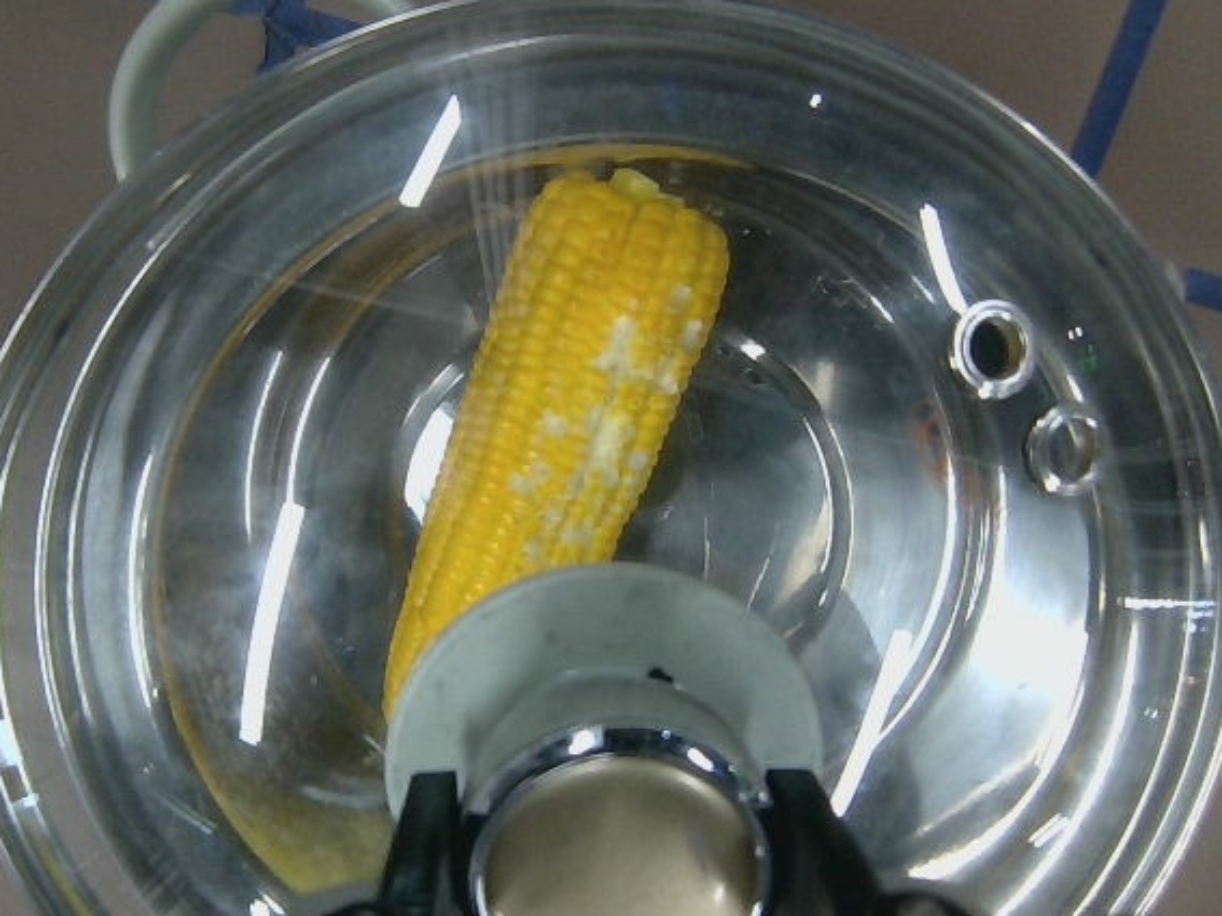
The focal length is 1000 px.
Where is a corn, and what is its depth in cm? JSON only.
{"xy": [606, 302], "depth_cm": 22.0}
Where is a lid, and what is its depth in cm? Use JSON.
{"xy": [942, 453], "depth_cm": 25.5}
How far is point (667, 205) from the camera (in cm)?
21.9
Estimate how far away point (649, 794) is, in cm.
13.6
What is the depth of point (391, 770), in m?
0.16
